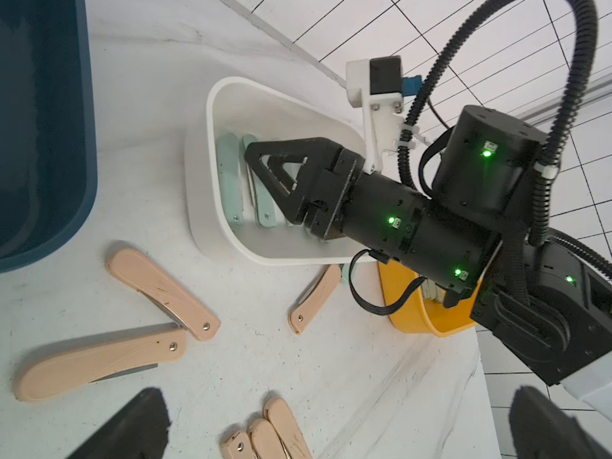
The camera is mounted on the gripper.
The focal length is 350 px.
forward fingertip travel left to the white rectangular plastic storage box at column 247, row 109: 0.297 m
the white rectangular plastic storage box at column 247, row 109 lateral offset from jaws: left 0.083 m
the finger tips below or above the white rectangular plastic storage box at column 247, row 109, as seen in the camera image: below
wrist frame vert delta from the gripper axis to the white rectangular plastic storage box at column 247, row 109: up 0.004 m
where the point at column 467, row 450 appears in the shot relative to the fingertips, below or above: below
